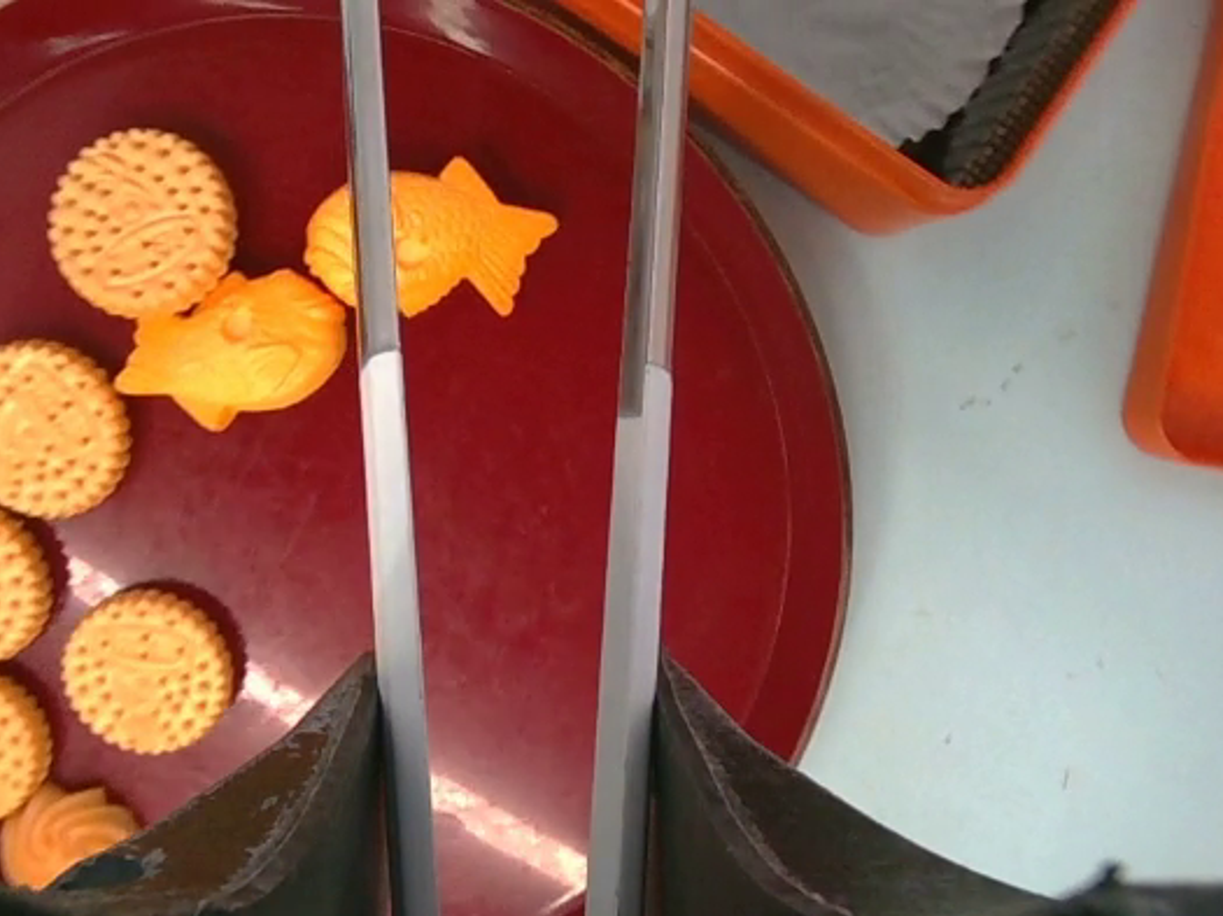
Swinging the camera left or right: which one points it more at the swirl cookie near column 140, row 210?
left

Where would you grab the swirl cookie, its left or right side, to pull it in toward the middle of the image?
right

